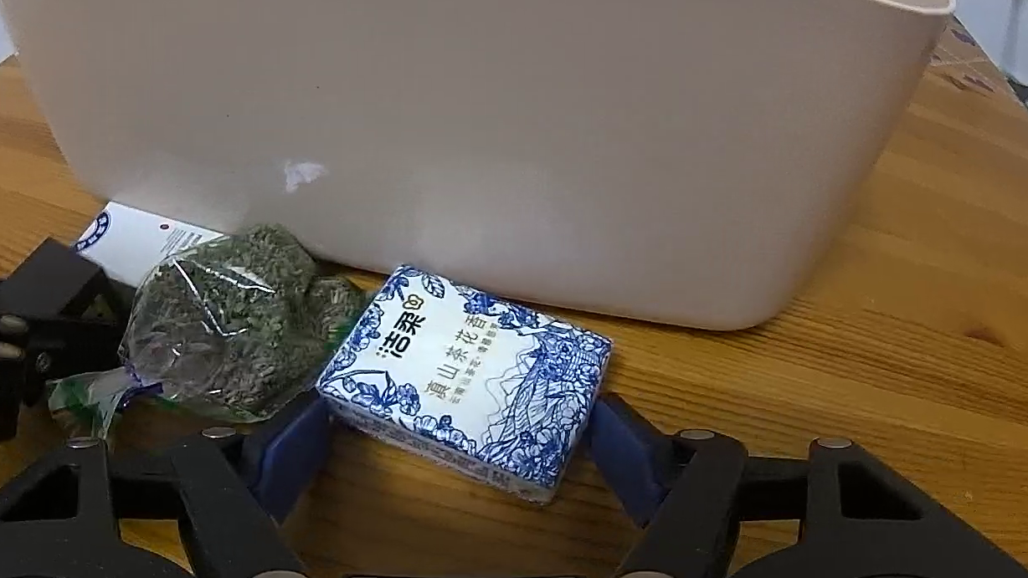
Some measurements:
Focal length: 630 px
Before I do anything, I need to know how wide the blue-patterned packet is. Approx. 0.06 m
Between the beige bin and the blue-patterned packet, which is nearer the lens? The beige bin
